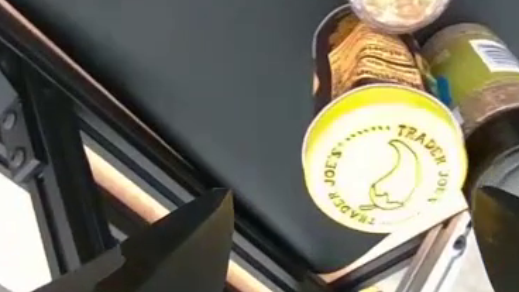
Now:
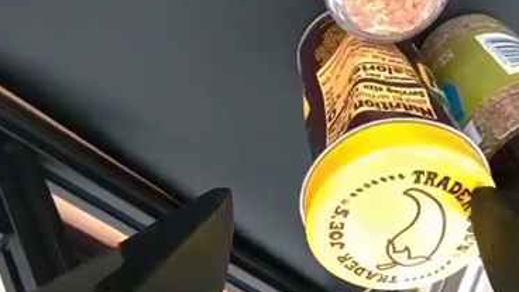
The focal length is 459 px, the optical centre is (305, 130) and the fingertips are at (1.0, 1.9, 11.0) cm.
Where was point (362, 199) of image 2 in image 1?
[354, 144]
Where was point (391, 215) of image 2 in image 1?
[376, 161]
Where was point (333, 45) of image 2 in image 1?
[346, 32]
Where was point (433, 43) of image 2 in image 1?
[434, 43]
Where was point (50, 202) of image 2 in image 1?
[79, 142]
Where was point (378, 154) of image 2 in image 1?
[371, 109]
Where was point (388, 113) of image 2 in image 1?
[384, 81]
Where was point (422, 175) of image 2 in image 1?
[404, 129]
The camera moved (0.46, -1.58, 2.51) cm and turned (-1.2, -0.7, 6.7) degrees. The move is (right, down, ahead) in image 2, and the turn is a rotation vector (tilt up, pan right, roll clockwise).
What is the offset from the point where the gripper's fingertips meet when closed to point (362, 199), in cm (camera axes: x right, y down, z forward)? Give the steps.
In image 1: (354, 144)
Lens distortion: small
With the camera's turn undone = (354, 144) rotated by (1.2, 0.7, -6.7) degrees = (360, 128)
Disparity in y = 128 - 199 = -71 px
Pixels from centre = 128 - 130 = -2 px
Depth = (focal length * move down - pixels from centre * move ahead) / disparity = (459 * (-1.58) - (-2) * 2.51) / (-71) = (-725.22 - (-5.02)) / (-71) = -720.2 / (-71) = 10.1 cm
Right of the camera = (x - centre x) * depth / focal length = (362 - 305) * 10.1 / 459 = 1.3 cm
Down from the camera = (y - centre y) * depth / focal length = (199 - 130) * 10.1 / 459 = 1.5 cm
Offset = (right, down, depth) - fingertips = (1.3, 1.5, 10.1) - (1.0, 1.9, 11.0) = (0.3, -0.4, -0.9) cm
Is that point where the fingertips would close? yes
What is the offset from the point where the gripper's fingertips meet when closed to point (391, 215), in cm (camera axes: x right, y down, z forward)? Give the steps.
In image 1: (376, 161)
Lens distortion: small
With the camera's turn undone = (376, 161) rotated by (1.2, 0.7, -6.7) degrees = (384, 143)
Disparity in y = 143 - 215 = -72 px
Pixels from centre = 143 - 130 = 13 px
Depth = (focal length * move down - pixels from centre * move ahead) / disparity = (459 * (-1.58) - 13 * 2.51) / (-72) = (-725.22 - 32.63) / (-72) = -757.85 / (-72) = 10.5 cm
Right of the camera = (x - centre x) * depth / focal length = (391 - 305) * 10.5 / 459 = 2.0 cm
Down from the camera = (y - centre y) * depth / focal length = (215 - 130) * 10.5 / 459 = 1.9 cm
Offset = (right, down, depth) - fingertips = (2.0, 1.9, 10.5) - (1.0, 1.9, 11.0) = (1.0, 0.0, -0.5) cm
Is that point where the fingertips would close? yes
